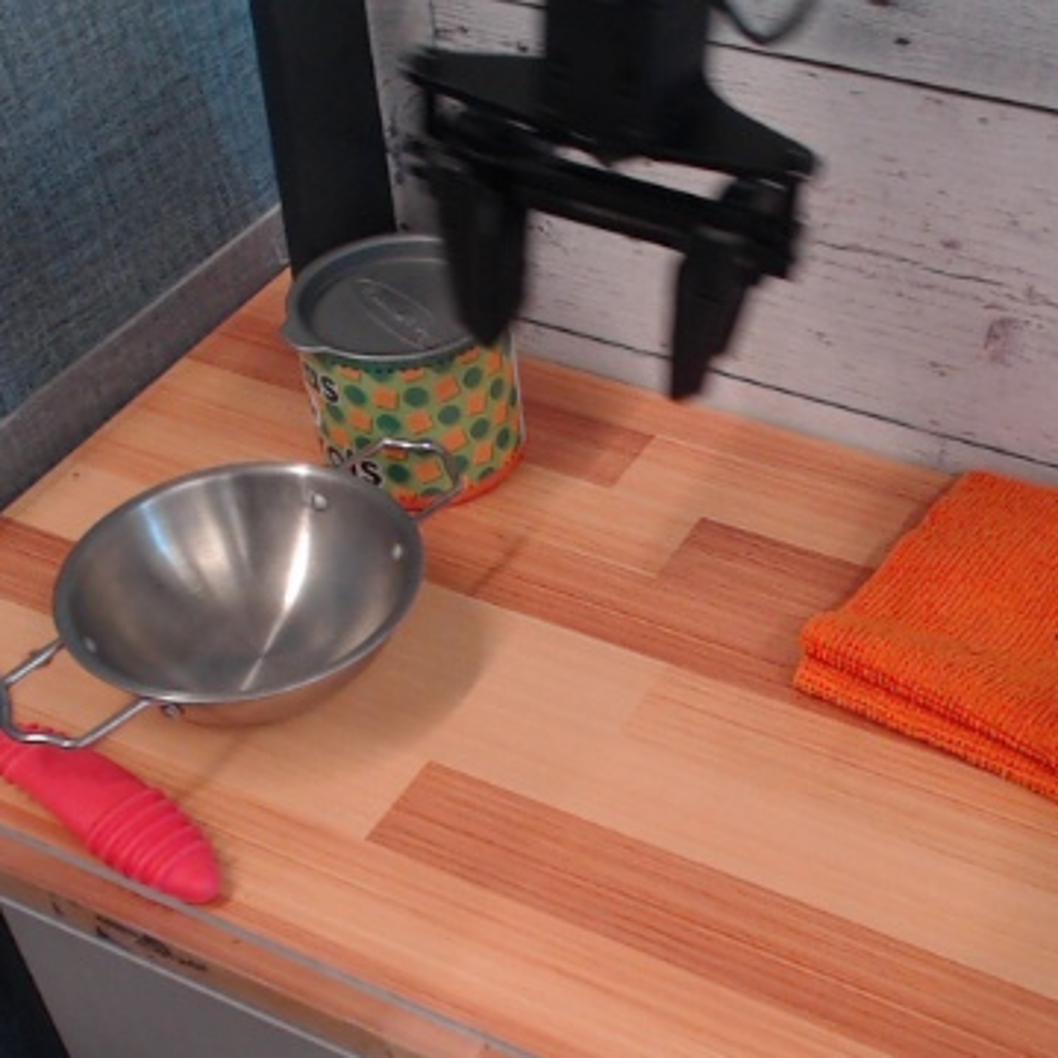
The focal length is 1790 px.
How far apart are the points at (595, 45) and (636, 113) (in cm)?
1.7
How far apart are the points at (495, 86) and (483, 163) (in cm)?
1.9
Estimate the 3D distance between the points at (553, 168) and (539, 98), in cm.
2.5
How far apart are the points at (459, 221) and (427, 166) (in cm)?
1.8
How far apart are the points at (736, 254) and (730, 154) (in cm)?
2.3
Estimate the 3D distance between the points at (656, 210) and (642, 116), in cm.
2.8
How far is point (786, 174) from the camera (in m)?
0.413
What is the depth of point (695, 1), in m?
0.415
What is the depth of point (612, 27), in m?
0.397
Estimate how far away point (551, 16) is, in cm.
40.0
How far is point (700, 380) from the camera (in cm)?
45.3
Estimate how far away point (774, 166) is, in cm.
41.4
